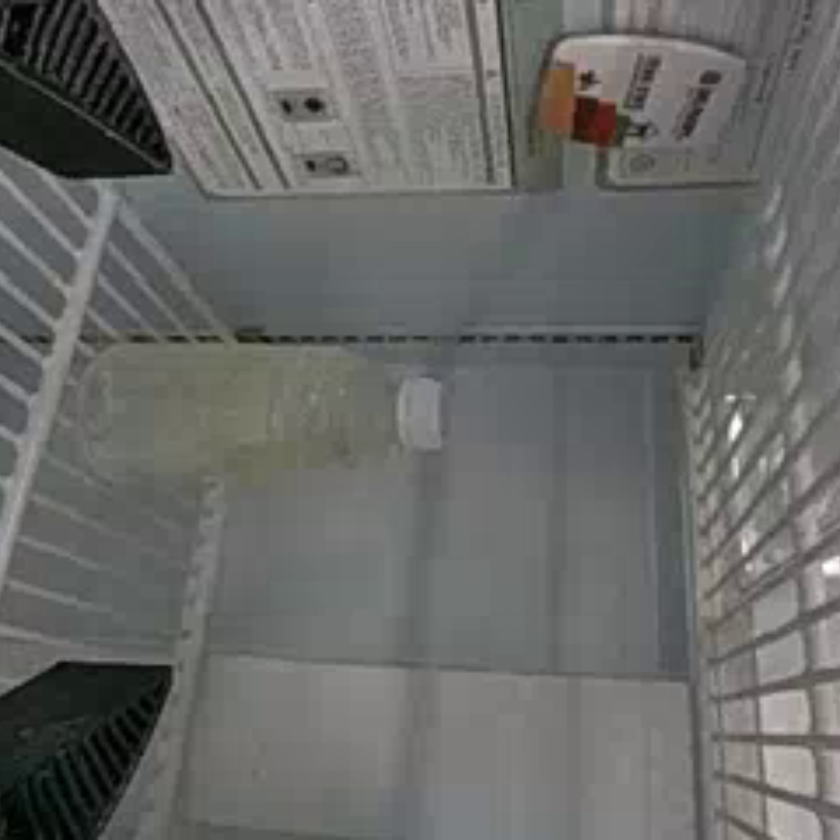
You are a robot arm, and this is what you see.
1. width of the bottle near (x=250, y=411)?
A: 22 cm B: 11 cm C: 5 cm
C
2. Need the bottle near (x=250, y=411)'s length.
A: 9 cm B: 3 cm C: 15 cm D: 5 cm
C
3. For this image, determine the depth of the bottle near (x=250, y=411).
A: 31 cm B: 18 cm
A
